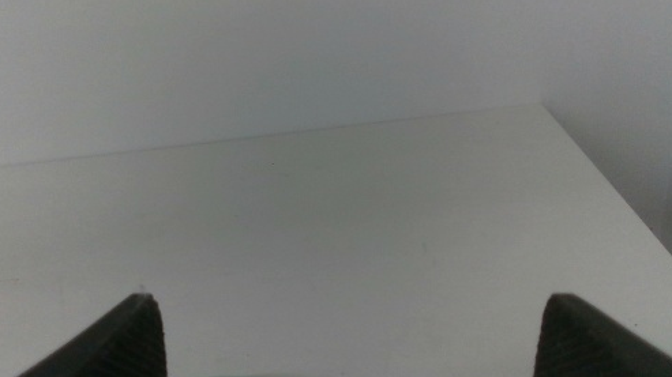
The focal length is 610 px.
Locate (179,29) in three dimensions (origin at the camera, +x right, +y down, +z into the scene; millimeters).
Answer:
(-153, -155, 592)

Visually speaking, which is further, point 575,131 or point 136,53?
point 575,131

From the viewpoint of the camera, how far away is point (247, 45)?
0.604 meters

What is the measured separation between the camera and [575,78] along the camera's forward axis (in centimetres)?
63.8

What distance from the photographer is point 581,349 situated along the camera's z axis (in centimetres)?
10.3

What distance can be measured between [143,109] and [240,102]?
101 millimetres

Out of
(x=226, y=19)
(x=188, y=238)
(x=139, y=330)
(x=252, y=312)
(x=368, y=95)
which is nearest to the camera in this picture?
(x=139, y=330)

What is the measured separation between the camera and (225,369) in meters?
0.356

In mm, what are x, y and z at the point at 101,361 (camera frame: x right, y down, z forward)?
(-34, 25, 89)

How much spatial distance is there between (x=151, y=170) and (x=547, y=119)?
0.397 meters

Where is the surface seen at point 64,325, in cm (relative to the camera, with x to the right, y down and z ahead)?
(-18.0, 9.2, 40.5)

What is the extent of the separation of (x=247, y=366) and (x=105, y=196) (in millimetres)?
285

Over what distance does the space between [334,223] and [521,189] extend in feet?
0.504

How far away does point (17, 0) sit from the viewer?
572 millimetres

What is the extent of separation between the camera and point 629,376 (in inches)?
3.53

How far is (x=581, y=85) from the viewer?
25.28 inches

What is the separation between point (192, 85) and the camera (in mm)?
620

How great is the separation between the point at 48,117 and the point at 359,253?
1.259 ft

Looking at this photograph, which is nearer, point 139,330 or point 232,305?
point 139,330

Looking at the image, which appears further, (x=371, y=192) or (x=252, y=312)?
(x=371, y=192)

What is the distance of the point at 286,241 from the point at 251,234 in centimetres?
3.2

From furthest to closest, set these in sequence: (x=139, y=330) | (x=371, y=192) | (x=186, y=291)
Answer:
(x=371, y=192), (x=186, y=291), (x=139, y=330)

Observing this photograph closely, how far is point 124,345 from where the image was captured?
3.80 inches
